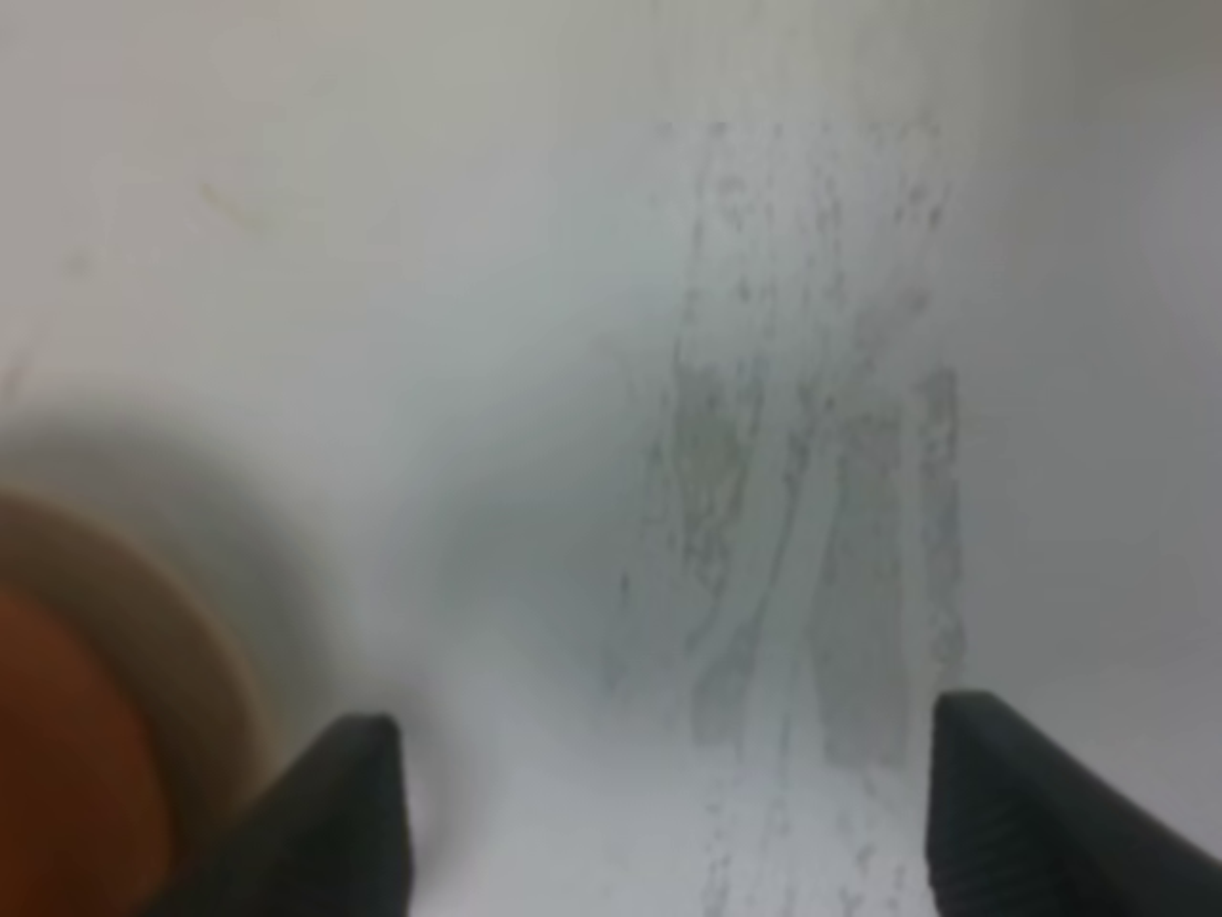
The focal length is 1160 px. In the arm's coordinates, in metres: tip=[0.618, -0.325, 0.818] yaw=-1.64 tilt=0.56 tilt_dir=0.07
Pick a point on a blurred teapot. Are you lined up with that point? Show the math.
Blurred teapot: pixel (48, 765)
Where the gripper would land: (651, 716)
Gap right in the picture ≈ -0.082 m
Gap up in the picture ≈ -0.006 m
Picture right, in the arm's axes = (cos(yaw), sin(yaw)) = (cos(-1.64), sin(-1.64)) = (-0.069, -0.998)
Picture up, in the arm's axes = (-sin(yaw), cos(yaw)) = (0.998, -0.069)
Move = gap right * picture right + gap up * picture up = -0.082 * (-0.069, -0.998) + (-0.006) * (0.998, -0.069) = (0.000, 0.082) m
New position = tip + move = (0.618, -0.325) + (0.000, 0.082) = (0.618, -0.243) m
Length of the move = sqrt(0.000^2 + 0.082^2) = 0.082 m
Lined up (within 0.02 m)? 0.082 >= 0.02, so no
